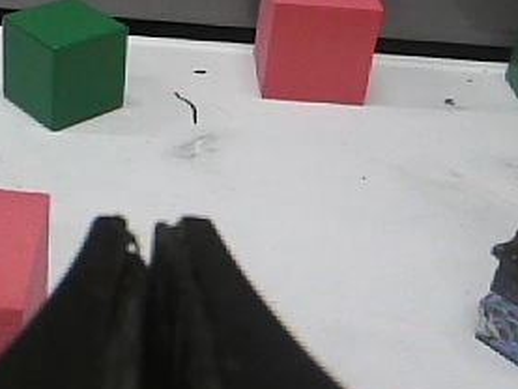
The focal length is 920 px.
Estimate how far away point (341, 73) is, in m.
0.515
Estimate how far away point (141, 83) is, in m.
0.529
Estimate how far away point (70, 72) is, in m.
0.465
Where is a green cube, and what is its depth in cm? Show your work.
Location: (62, 49)
Opposite edges: (4, 64), (124, 64)
Span in the image = 124 - 4 = 120 px
Real span ≈ 6.3 cm
Depth = focal length * real span / span in the image = 920 * 6.3 / 120 = 48.3 cm
